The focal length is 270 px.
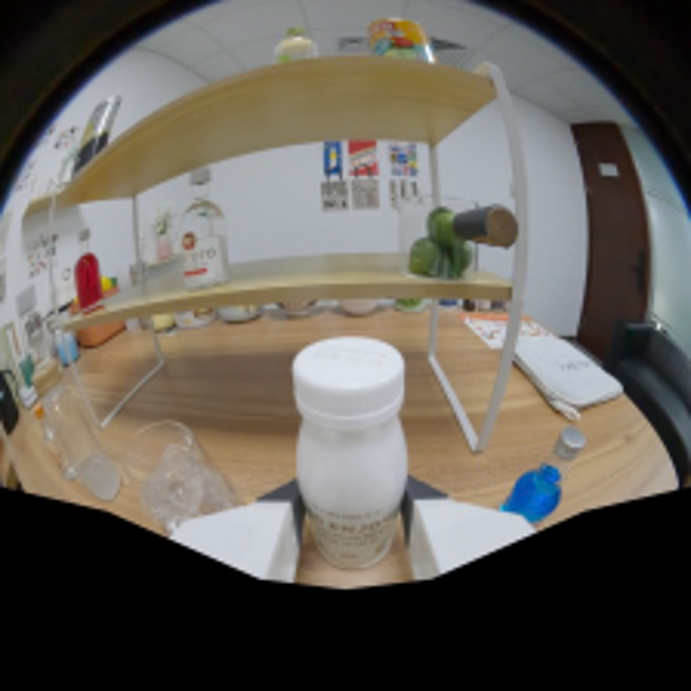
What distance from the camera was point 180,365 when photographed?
416 millimetres

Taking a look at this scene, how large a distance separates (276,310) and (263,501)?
2.063 ft

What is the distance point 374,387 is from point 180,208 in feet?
6.480

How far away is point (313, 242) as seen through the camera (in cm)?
186.3

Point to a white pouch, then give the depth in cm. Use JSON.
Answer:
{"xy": [566, 371], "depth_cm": 30.0}

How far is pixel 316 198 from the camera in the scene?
5.675ft

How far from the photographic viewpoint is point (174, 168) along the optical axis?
0.241 meters

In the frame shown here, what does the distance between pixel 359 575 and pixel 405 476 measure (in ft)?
0.332

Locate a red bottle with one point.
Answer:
(87, 282)

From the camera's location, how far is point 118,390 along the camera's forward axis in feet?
1.103

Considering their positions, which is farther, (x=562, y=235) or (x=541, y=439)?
(x=562, y=235)

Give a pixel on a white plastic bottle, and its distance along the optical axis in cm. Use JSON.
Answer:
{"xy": [350, 448], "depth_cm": 8.7}

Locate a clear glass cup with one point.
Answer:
[174, 470]

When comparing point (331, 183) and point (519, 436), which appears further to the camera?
point (331, 183)

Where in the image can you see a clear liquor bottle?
(202,239)

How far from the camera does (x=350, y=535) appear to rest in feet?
0.339

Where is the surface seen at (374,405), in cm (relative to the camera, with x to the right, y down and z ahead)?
(0.9, 1.8, 8.1)

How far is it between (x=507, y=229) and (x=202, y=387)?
0.399 m

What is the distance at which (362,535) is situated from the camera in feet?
0.340

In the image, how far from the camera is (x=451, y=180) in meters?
1.628

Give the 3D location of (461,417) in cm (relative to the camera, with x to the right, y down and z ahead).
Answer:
(12.5, 7.7, 26.7)

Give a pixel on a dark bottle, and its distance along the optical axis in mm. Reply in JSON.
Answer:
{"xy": [464, 235], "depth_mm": 128}

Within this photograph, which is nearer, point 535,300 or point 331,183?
point 331,183
